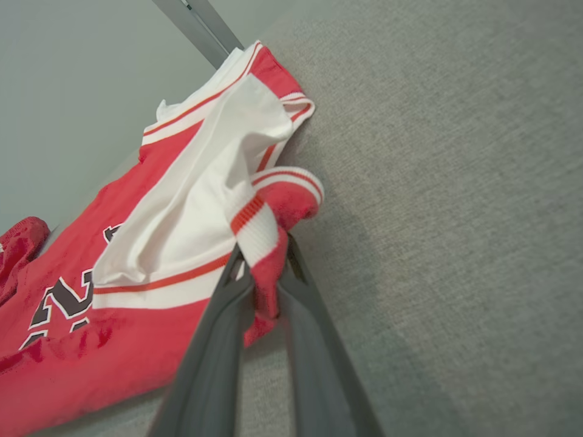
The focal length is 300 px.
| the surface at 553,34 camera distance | 12.9 centimeters. |
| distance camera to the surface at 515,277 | 10.3 centimeters. |
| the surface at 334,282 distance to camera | 13.1 centimeters. |
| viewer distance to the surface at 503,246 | 10.8 centimeters. |
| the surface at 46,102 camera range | 51.1 centimeters. |
